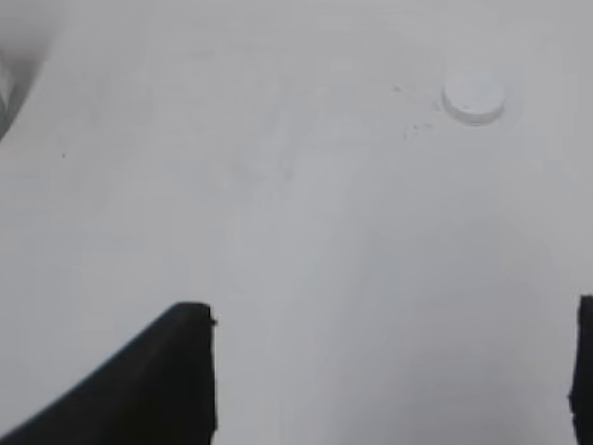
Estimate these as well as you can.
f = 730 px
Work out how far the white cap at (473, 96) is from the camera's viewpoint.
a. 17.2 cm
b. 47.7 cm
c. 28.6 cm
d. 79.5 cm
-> b
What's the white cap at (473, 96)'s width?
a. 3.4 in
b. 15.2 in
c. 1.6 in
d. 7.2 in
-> c
